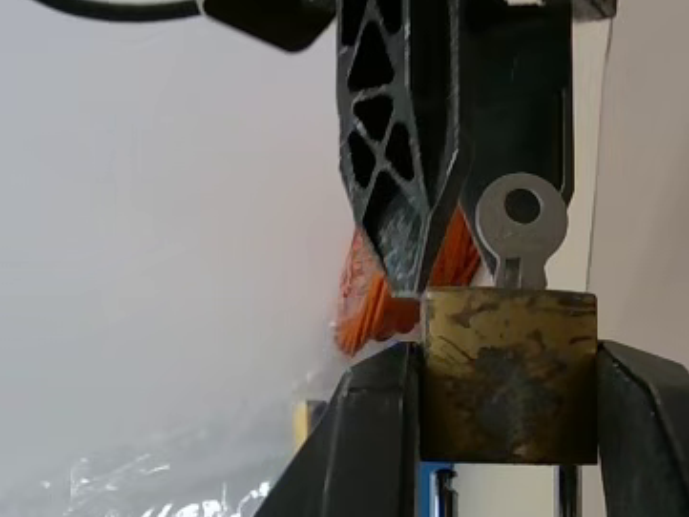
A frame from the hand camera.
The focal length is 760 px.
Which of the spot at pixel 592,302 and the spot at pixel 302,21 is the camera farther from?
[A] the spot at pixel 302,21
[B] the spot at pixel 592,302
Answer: A
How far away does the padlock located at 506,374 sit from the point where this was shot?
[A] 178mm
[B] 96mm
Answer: B
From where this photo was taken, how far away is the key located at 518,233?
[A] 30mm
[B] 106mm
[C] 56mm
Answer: B
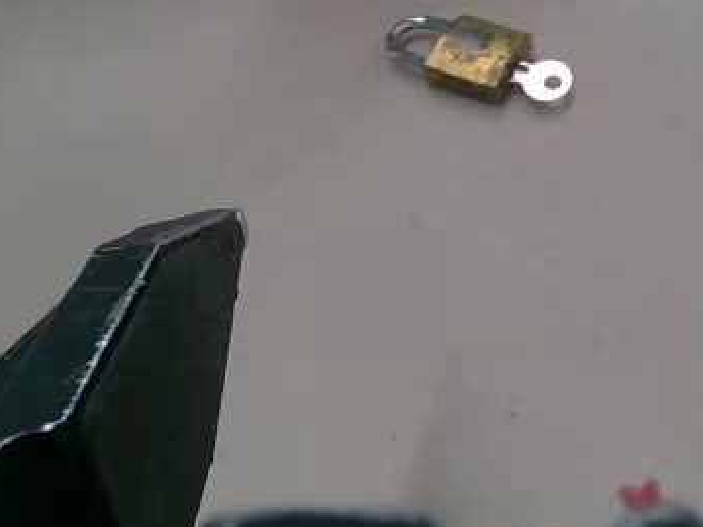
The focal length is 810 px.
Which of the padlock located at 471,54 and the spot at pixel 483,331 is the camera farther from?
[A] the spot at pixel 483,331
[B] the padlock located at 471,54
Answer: B
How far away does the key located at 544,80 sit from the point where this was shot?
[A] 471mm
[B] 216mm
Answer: B
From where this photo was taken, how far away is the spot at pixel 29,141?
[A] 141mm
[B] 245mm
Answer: B
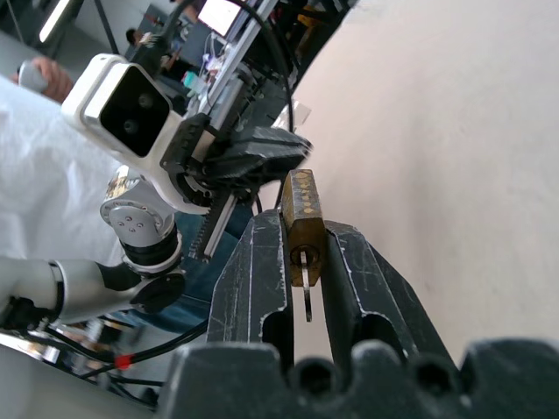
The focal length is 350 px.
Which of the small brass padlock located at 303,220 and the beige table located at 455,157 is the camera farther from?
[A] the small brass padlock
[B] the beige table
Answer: B
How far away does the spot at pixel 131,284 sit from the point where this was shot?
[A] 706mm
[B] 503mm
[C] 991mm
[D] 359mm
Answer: D
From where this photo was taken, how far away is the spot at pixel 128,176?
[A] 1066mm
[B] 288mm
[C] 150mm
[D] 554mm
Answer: B
